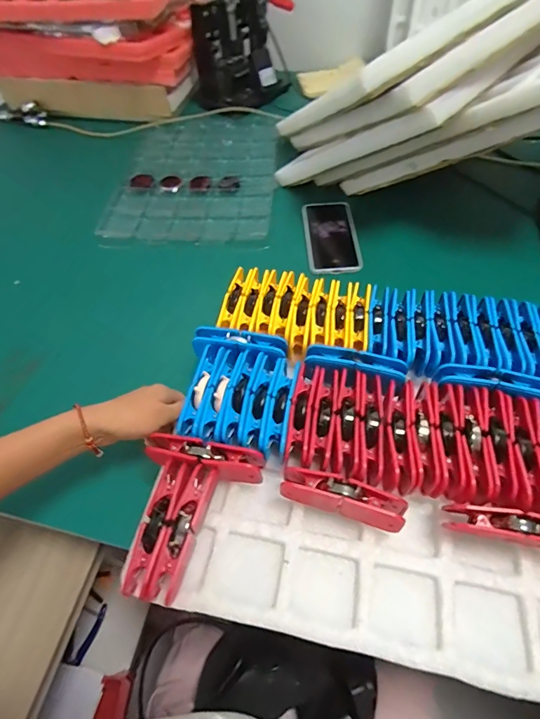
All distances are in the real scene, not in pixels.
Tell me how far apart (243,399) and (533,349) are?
32.3 cm

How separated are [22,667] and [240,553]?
279 mm

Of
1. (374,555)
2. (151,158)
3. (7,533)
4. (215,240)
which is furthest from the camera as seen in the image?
(151,158)

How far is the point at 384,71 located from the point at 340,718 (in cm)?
73.9

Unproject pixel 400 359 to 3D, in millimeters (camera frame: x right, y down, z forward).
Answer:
(141, 0, 428)

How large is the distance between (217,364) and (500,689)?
363 millimetres

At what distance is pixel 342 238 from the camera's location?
0.646m

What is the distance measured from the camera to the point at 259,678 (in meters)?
0.413

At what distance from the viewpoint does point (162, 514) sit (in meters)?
0.343

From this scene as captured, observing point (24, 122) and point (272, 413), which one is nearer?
point (272, 413)

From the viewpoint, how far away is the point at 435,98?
470 mm

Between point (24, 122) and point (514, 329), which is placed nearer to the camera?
point (514, 329)

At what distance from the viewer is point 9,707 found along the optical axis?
398 mm

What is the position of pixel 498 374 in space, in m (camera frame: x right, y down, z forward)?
(0.239, 0.016, 0.413)

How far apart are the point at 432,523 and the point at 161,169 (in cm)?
82.6

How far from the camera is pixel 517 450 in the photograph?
358 millimetres

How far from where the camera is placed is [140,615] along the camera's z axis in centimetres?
70.3

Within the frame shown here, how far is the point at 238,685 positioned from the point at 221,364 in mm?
333

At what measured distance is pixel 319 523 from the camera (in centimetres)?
38.2

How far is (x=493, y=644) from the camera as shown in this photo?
31.6 cm

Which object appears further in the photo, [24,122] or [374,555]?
[24,122]

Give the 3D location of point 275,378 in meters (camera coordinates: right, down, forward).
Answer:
(0.006, 0.021, 0.420)

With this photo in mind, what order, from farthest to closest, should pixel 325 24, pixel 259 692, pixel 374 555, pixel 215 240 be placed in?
1. pixel 325 24
2. pixel 215 240
3. pixel 259 692
4. pixel 374 555
